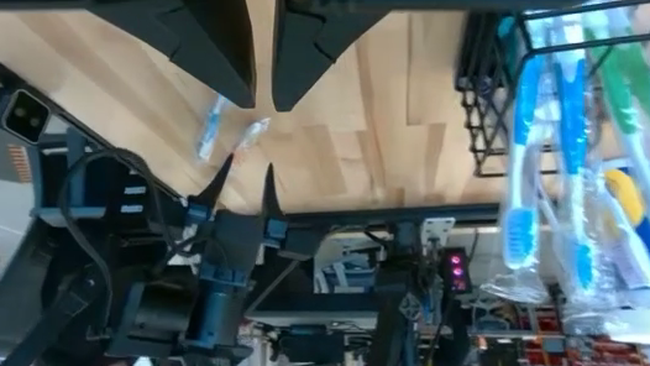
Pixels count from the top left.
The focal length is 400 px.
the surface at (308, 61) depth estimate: 8 cm
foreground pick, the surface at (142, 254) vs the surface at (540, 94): the surface at (540, 94)
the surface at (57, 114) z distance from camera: 41 cm
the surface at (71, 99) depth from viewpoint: 40 cm
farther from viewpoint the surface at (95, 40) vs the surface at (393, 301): the surface at (393, 301)
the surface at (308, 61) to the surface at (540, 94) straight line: 19 cm
